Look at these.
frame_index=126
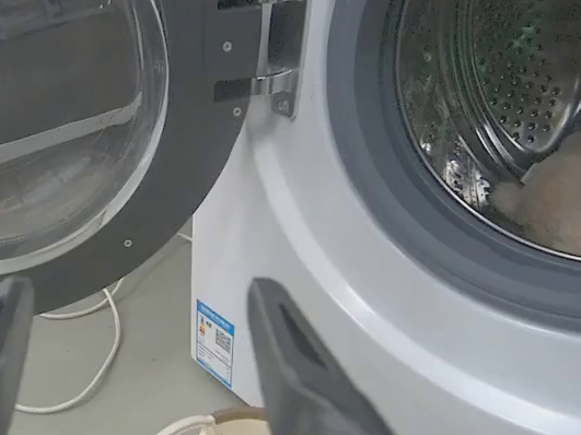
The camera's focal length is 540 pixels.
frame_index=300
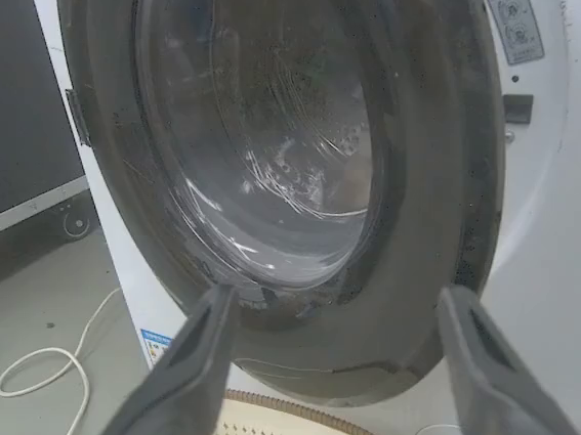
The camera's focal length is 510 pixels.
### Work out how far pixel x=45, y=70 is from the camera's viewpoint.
126.3cm.

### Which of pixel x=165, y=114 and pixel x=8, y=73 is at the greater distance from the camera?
Pixel x=8, y=73.

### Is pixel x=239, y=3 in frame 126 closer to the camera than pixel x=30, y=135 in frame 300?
Yes.

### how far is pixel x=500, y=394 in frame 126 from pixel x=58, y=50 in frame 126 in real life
41.6cm.

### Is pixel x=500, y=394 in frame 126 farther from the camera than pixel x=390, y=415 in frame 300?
No.

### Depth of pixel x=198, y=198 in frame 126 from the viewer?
49.4cm.

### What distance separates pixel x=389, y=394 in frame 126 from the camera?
52.2cm.

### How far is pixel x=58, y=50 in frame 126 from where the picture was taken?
31.0cm.

